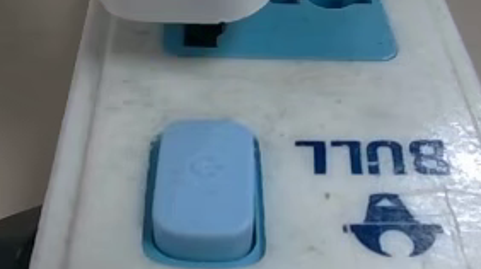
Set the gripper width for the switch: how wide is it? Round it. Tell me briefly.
From the image, the width of the switch is estimated at 1 centimetre.
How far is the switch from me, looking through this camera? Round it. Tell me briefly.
The switch lies at roughly 8 centimetres from the camera.
